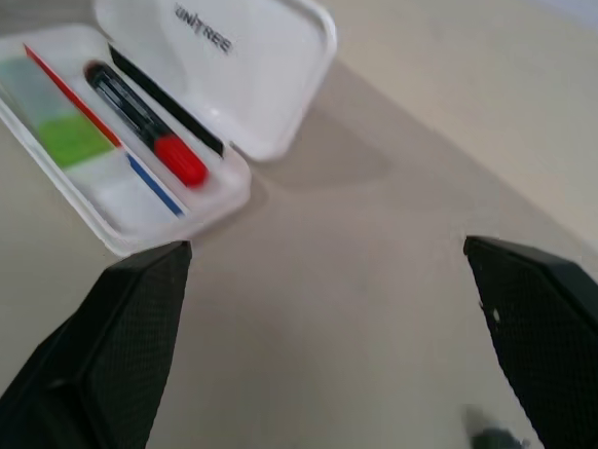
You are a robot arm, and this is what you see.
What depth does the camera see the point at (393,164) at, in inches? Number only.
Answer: 12.2
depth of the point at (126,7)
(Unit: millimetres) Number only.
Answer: 287
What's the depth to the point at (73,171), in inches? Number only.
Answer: 8.8
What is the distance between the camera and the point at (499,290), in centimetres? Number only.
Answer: 8.7
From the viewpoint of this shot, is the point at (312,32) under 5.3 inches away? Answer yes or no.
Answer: no
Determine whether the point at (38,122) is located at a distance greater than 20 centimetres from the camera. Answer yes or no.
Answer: yes
